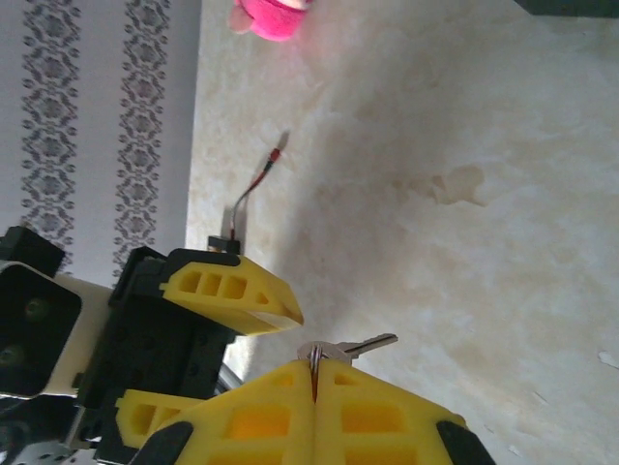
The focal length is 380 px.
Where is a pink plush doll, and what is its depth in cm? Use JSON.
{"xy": [274, 19], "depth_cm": 36.6}
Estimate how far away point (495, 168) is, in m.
0.239
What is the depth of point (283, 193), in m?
0.429
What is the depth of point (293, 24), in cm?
37.8
